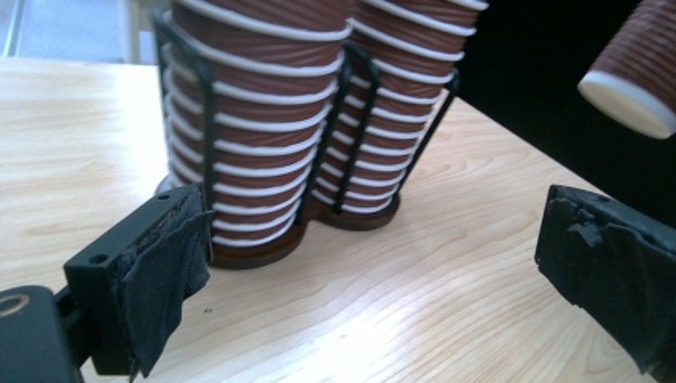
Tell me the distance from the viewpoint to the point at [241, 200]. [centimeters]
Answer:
approximately 19.3 cm
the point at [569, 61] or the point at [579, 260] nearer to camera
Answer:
the point at [579, 260]
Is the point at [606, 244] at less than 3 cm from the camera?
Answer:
nope
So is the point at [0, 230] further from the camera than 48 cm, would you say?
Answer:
nope
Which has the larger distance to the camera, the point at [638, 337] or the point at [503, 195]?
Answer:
the point at [503, 195]
